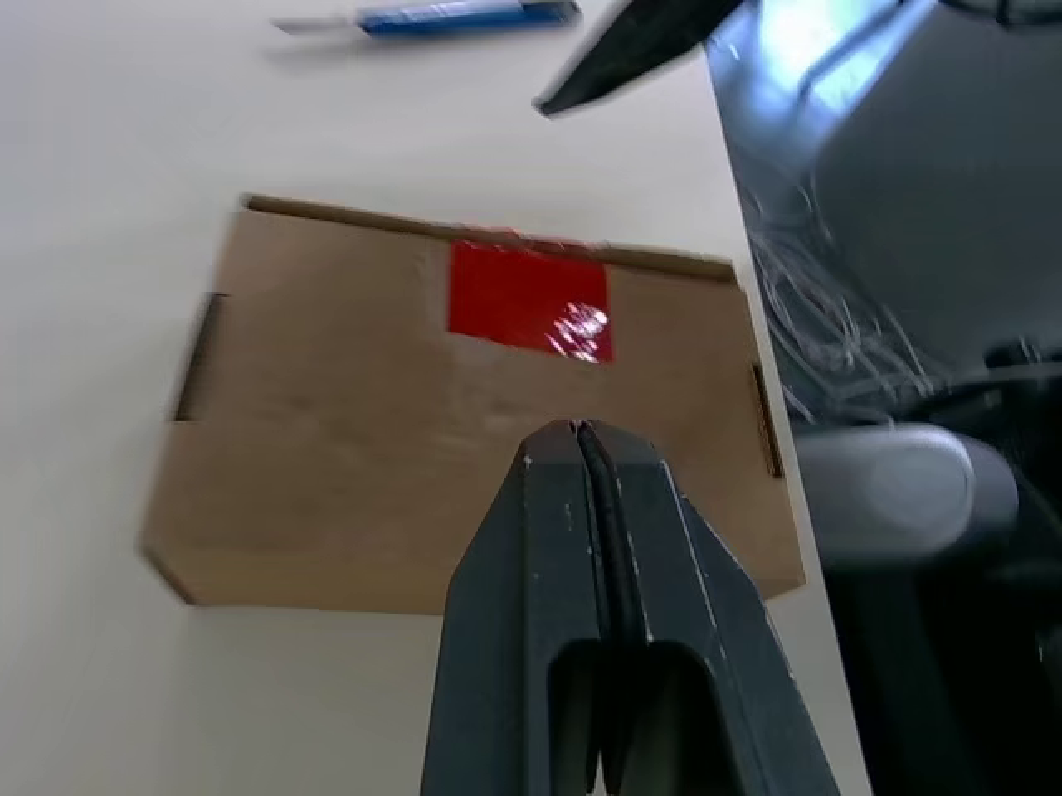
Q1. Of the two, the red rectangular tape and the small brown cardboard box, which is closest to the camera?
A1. the small brown cardboard box

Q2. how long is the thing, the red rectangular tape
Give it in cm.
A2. 4.0 cm

